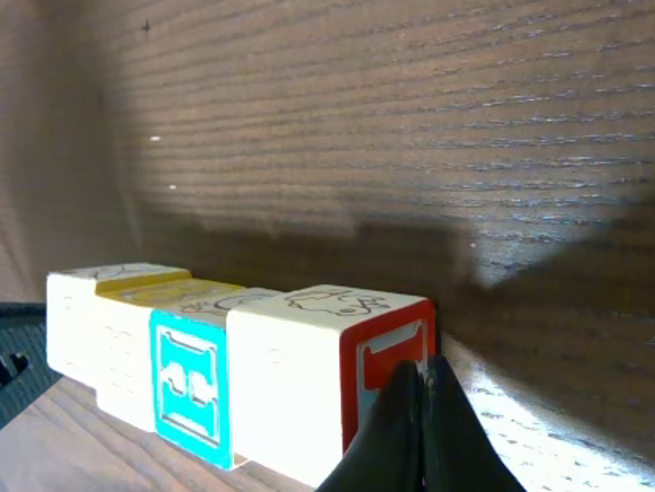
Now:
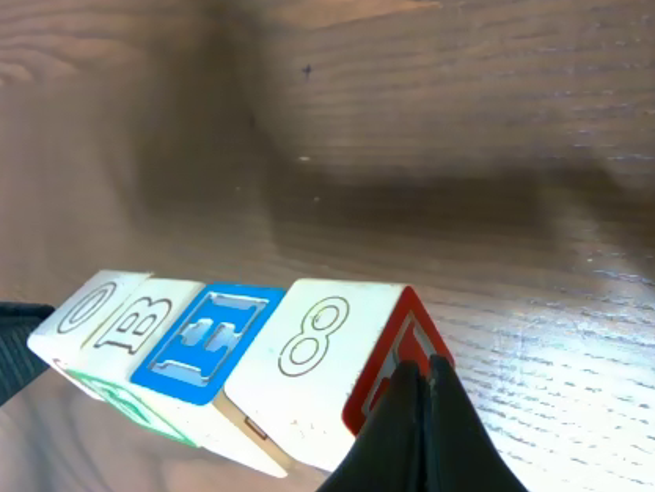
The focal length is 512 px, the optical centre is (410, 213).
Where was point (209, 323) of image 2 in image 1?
moved
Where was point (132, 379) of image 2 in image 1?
moved
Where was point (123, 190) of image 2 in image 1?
out of view
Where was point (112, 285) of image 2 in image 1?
moved
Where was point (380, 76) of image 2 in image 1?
[220, 24]
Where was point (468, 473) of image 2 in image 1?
on the gripper
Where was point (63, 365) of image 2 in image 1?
moved
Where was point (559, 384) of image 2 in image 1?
hidden
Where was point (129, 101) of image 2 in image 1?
out of view
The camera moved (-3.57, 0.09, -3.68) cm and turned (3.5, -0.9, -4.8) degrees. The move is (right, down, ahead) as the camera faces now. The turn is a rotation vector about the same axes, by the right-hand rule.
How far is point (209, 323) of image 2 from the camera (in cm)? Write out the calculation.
Match in image 1: it moved, so can't triangulate
Depth by eye ~ 11.8 cm
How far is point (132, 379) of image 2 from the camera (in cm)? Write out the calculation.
Match in image 1: it moved, so can't triangulate
Depth by eye ~ 11.4 cm
